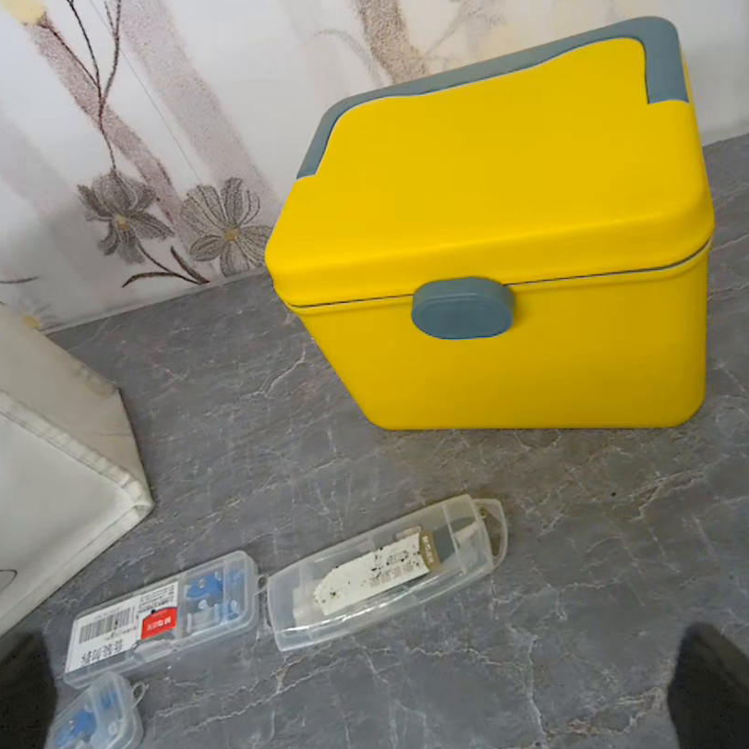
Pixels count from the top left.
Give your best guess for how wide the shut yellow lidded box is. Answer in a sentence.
Width-wise, the shut yellow lidded box comes in at 20.1 centimeters.

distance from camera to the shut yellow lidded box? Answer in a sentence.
From the viewpoint of this photo, the shut yellow lidded box is 27.1 centimeters away.

